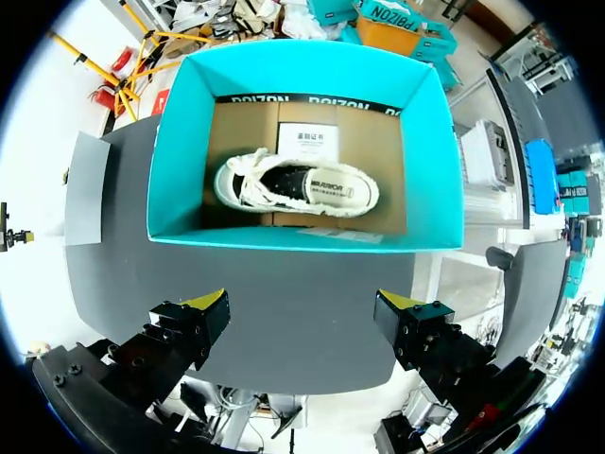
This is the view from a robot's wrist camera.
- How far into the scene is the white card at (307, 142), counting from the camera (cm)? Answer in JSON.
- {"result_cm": 35}
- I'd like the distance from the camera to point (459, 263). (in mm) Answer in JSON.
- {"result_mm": 473}
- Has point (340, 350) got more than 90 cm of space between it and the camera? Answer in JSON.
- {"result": false}
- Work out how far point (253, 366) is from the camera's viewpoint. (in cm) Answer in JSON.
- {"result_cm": 35}
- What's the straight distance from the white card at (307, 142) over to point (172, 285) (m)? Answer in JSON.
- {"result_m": 0.40}
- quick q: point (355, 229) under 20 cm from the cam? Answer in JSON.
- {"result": false}
